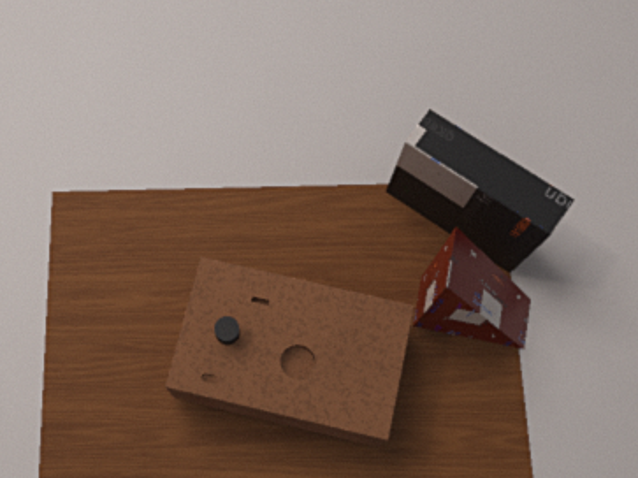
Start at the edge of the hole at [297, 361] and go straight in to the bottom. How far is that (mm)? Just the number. 8
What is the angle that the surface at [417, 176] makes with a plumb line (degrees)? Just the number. 0
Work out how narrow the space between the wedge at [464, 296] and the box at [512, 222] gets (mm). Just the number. 17
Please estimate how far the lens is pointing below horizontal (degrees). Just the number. 70
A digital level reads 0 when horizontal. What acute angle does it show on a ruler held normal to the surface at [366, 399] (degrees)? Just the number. 90
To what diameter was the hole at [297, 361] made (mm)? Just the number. 24
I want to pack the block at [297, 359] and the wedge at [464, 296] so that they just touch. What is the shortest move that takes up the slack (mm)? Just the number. 10
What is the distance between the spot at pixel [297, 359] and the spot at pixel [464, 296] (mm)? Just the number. 123
